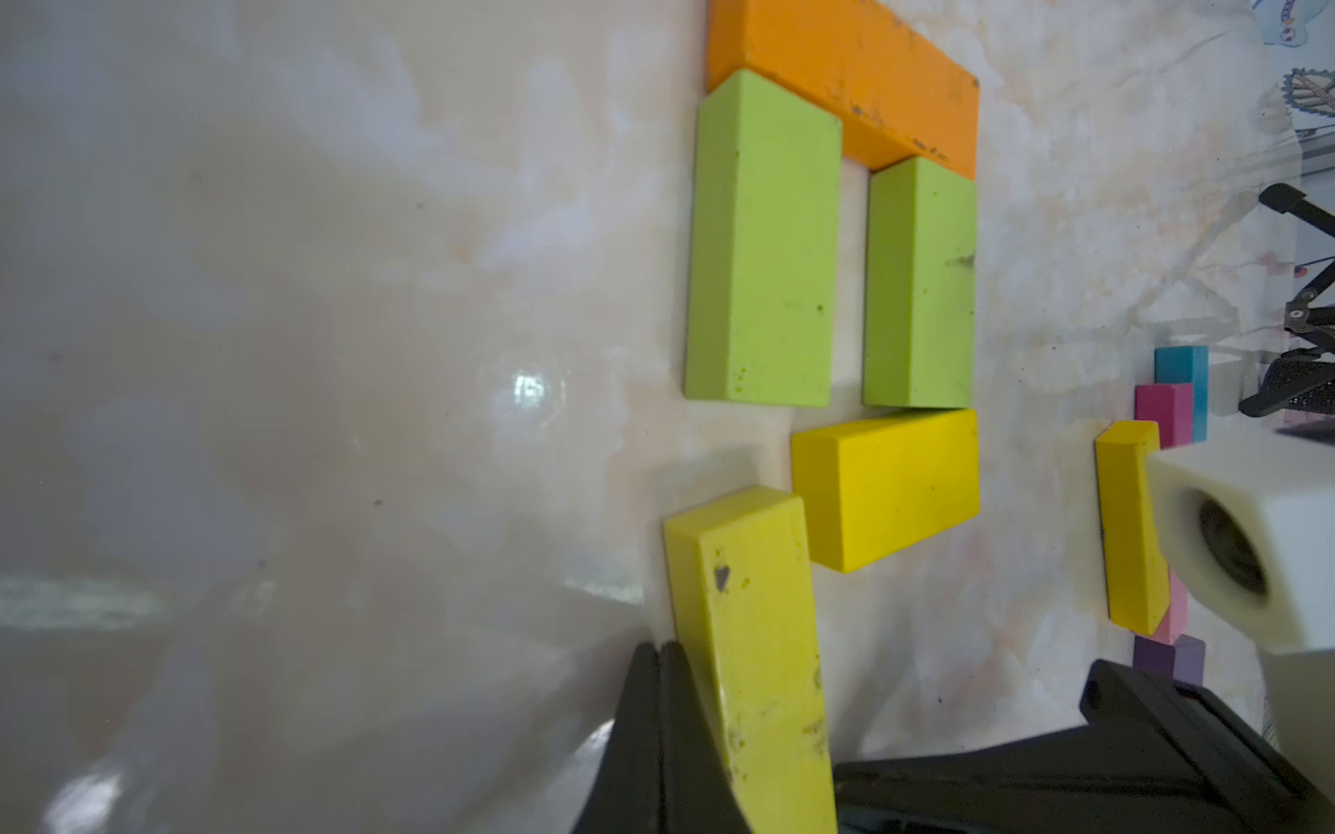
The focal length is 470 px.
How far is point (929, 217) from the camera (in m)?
0.121
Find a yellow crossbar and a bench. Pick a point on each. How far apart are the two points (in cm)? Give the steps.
Yellow crossbar: pixel (888, 490), depth ≈ 11.4 cm
Bench: pixel (288, 362), depth ≈ 6.7 cm
Difference in the image plane ≈ 11.2 cm
Depth difference = 11.4 − 6.7 = 4.7 cm
Straight-line distance = √(difference in the image plane² + depth difference²) = √(11.2² + 4.7²) = 12.1 cm
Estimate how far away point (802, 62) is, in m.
0.098
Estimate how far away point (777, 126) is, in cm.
9.4
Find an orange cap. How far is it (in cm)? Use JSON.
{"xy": [846, 78], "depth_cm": 10.4}
